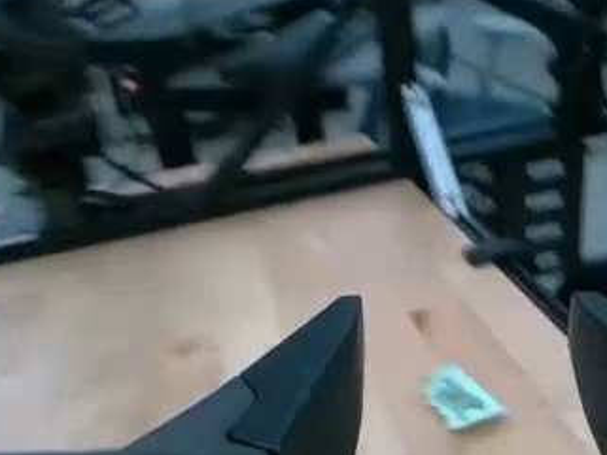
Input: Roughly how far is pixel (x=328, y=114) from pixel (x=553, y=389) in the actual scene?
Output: Around 0.649 m
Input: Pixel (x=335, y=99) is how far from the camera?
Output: Around 0.929 m
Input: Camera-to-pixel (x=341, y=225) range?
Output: Around 0.613 m
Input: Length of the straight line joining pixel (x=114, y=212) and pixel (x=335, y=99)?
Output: Around 0.395 m
